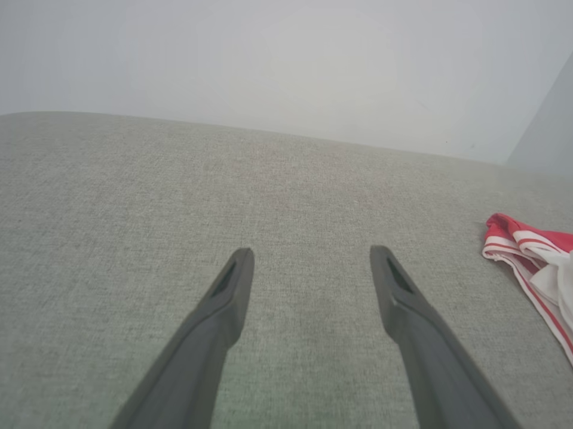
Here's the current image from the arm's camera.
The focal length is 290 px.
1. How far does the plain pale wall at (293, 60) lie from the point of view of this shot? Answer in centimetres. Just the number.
51.2
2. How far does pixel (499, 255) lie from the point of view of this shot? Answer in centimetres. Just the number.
20.6
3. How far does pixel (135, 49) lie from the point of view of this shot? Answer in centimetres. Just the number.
50.4
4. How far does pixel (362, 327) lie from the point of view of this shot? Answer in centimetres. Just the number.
16.7
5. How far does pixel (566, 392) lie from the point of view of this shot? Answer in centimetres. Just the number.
14.6
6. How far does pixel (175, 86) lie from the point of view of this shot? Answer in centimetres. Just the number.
54.1
